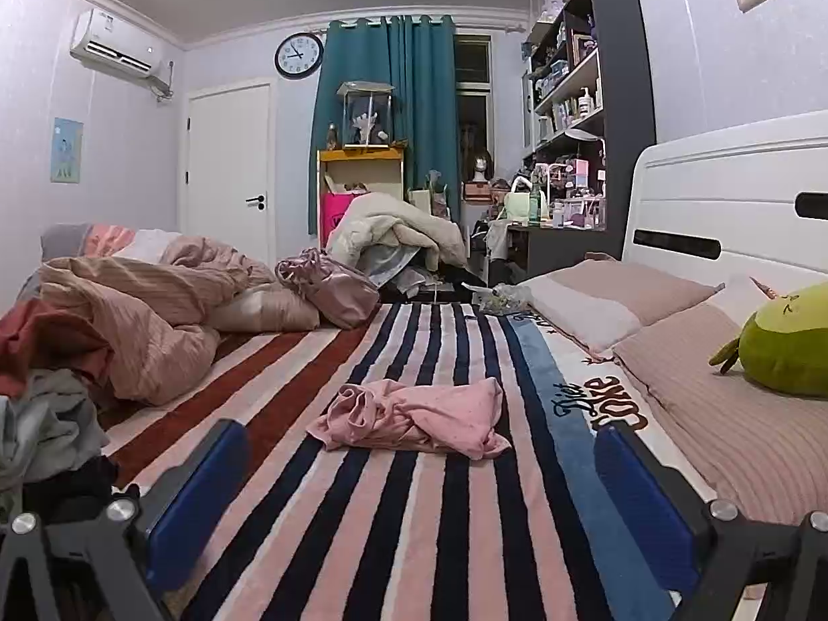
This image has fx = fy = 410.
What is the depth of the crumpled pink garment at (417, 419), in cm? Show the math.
Real size: about 27.9 cm
Endpoints: (314, 421), (498, 419)
Apparent size = sqrt((498 - 314)^2 + (421 - 419)^2) = 184 px
Distance = focal length * real size / apparent size = 410 * 27.9 / 184 = 62.2 cm
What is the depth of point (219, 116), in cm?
295.6
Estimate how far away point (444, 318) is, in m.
1.308
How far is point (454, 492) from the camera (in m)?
0.461
